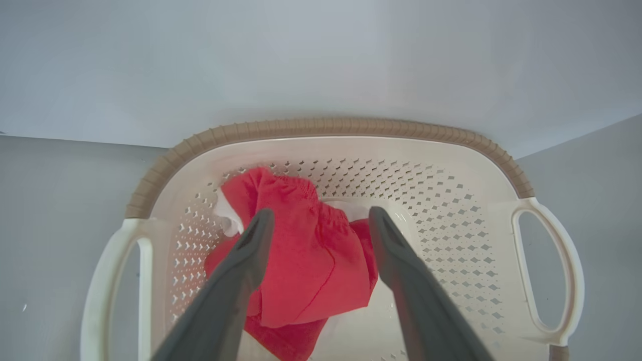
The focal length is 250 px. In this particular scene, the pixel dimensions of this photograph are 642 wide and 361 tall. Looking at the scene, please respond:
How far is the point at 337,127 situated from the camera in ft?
0.608

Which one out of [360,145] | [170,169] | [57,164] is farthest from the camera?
[57,164]

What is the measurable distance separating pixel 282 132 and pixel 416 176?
13.7 cm

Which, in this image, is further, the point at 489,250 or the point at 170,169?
the point at 489,250

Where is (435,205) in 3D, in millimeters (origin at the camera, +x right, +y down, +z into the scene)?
(116, 30, 245)

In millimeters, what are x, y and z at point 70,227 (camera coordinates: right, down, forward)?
(-259, 54, 241)

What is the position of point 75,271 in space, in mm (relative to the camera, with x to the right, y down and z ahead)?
(-248, 97, 234)

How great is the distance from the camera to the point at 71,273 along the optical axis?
233 mm

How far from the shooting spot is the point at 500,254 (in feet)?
0.634

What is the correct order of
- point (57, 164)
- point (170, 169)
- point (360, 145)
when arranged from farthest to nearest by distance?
point (57, 164) → point (360, 145) → point (170, 169)

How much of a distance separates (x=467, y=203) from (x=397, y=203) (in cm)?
8.0

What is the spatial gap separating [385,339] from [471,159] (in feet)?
0.687

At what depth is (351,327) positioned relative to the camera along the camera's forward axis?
278 mm

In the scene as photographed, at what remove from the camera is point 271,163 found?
20.6 cm

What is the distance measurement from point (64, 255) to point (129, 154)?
4.71 inches

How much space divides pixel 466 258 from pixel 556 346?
0.083m

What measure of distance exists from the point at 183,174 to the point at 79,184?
0.620 ft

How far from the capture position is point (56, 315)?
0.726ft

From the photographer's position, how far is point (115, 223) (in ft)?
0.827

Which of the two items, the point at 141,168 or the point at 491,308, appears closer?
the point at 491,308

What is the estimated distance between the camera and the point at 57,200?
0.243 meters

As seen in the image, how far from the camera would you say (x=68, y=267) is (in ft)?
0.765
